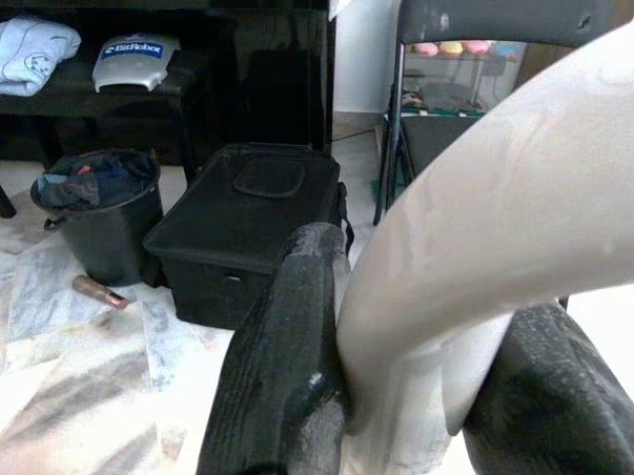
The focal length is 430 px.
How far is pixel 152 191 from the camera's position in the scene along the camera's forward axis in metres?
1.005

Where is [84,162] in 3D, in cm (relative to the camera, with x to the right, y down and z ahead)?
(-56.7, -18.3, 103.5)

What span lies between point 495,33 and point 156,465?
106.3cm

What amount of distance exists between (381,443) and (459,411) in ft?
0.046

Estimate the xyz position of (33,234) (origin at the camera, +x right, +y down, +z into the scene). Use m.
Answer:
(-0.830, -0.008, 1.244)

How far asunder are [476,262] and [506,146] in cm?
1.8

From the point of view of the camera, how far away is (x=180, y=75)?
1012mm

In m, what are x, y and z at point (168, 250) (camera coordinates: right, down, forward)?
(-0.298, 0.027, 0.856)

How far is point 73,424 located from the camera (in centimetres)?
83.9

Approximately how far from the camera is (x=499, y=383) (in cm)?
6.2

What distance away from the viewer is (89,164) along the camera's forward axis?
1.027 meters

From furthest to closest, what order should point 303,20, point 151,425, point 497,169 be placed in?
point 303,20 > point 151,425 > point 497,169

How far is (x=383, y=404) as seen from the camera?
0.207ft

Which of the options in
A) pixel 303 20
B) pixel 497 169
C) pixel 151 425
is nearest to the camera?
pixel 497 169

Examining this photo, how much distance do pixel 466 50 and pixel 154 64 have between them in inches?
35.65

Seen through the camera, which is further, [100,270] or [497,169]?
[100,270]

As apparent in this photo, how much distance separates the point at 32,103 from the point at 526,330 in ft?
4.012

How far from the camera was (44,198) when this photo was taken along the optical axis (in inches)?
37.33

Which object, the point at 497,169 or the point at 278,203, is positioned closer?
the point at 497,169

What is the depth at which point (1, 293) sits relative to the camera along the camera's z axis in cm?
107.3

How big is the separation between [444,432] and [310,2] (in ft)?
3.270

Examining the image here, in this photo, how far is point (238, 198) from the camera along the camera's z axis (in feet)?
3.314

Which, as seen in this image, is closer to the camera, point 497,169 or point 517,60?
point 497,169
